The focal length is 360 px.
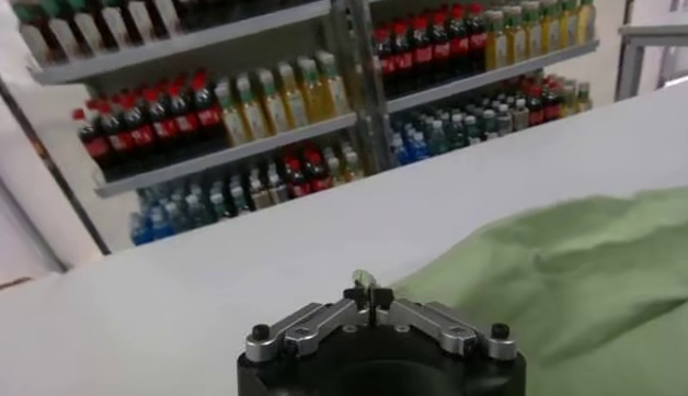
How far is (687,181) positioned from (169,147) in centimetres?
124.9

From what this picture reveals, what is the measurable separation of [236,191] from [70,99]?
32.08 inches

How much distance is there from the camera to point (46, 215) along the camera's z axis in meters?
1.746

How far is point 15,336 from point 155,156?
846 mm

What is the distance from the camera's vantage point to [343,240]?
45.6 cm

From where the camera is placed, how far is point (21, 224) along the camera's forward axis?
5.580 ft

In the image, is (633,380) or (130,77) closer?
(633,380)

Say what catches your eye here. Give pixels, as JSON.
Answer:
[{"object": "polo shirt", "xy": [565, 283]}]

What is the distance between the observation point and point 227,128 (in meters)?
1.197

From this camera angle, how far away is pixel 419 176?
1.862 ft

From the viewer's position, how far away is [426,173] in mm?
566

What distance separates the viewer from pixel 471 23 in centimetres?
126.0

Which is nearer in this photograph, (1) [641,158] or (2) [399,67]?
(1) [641,158]

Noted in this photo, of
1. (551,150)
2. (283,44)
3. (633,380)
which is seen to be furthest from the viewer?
(283,44)

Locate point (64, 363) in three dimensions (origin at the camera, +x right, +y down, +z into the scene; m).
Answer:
(-0.292, 0.173, 0.372)

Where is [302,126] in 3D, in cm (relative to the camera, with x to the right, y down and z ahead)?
(-14.1, -24.4, 124.8)

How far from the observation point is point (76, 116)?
1.107 meters

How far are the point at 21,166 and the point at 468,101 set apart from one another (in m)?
2.021
